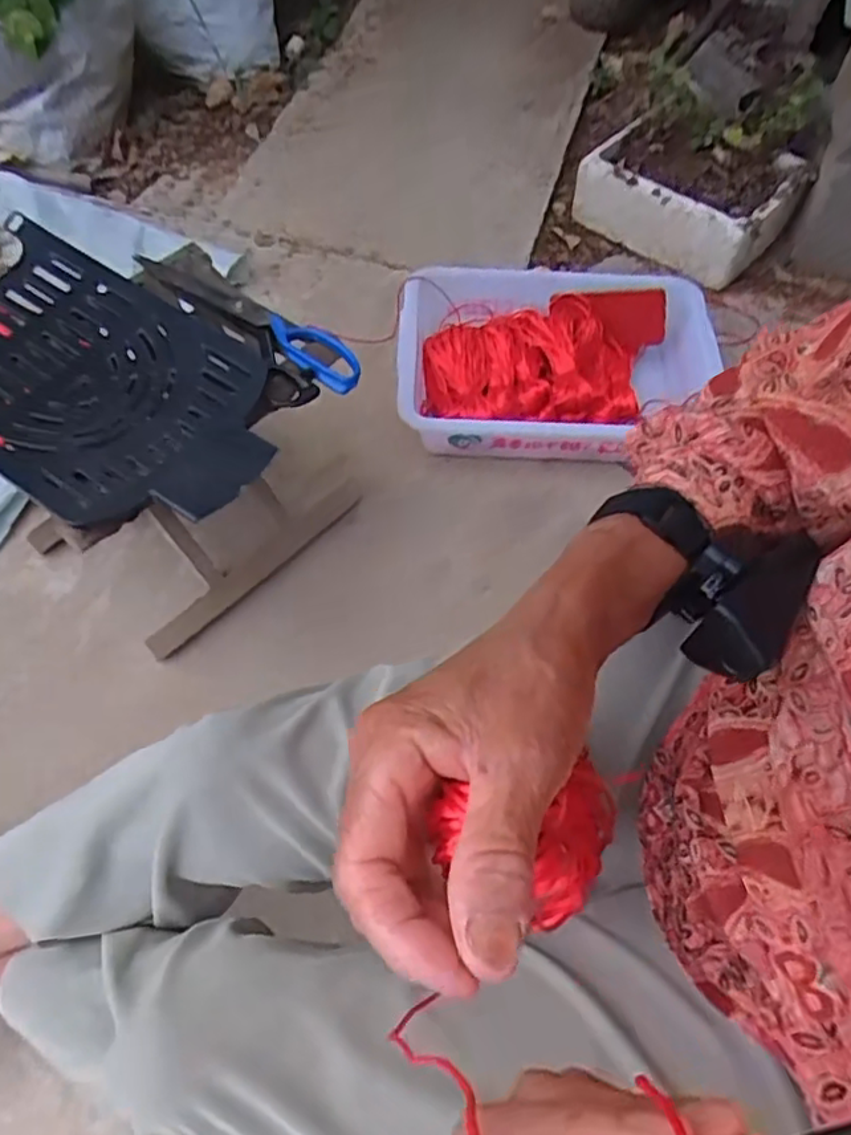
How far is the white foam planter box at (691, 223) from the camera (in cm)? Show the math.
Edges: (594, 149), (777, 238)
True size: about 32.5 cm
Size in pixels = sqrt((777 - 594)^2 + (238 - 149)^2) = 203 px
Focal length: about 760 px
Depth = focal length * true size / size in pixels = 760 * 32.5 / 203 = 121.7 cm
